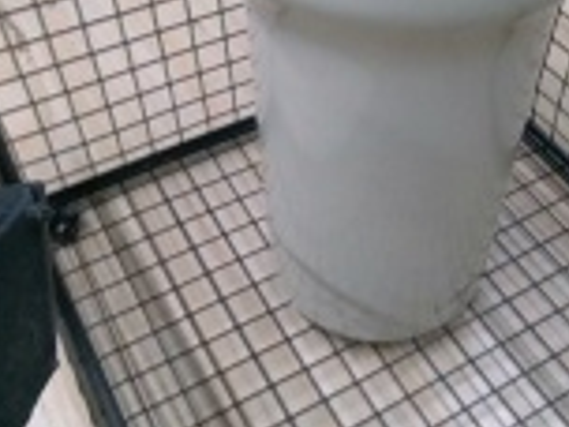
Distance (point (559,24), the tumbler near (421,31)): 26.8 centimeters
point (301,309) camera distance: 28.5 centimeters
depth of point (245,316): 29.6 centimeters
basket pixel: (84,219)
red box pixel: can't see any red box
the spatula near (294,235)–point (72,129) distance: not in frame
